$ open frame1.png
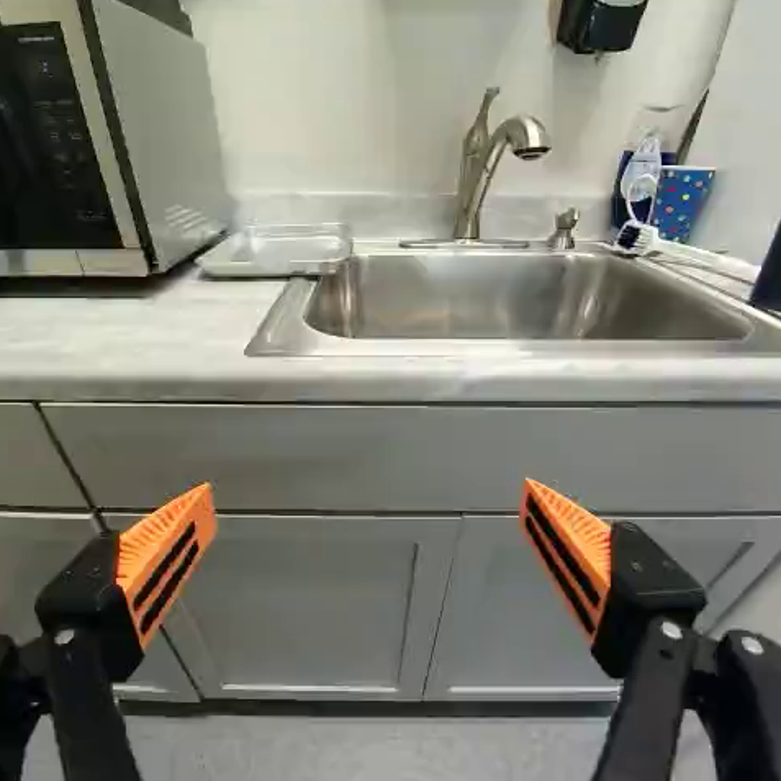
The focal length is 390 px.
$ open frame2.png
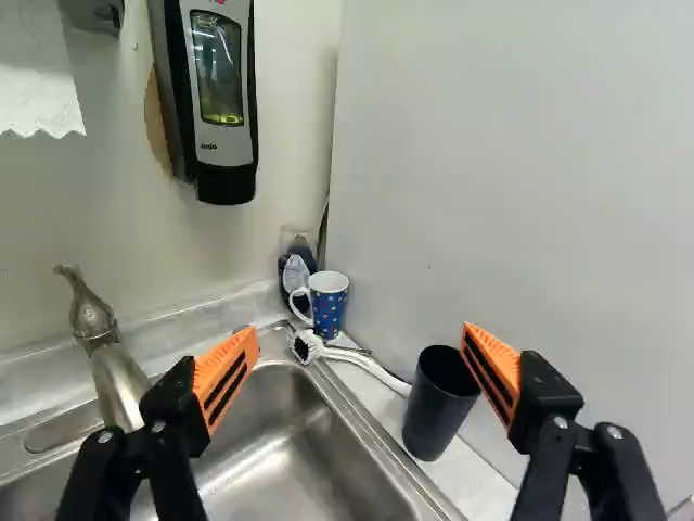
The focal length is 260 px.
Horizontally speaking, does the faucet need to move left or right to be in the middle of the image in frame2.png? right
